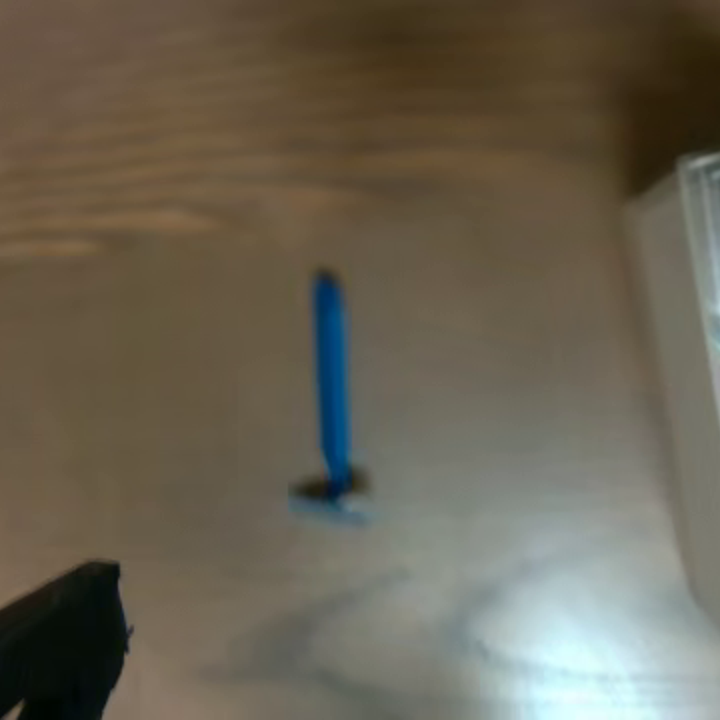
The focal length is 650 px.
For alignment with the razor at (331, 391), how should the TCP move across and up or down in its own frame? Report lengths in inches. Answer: Left 1.7in, down 3.2in.
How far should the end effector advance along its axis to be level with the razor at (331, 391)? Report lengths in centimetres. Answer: 20.7cm.
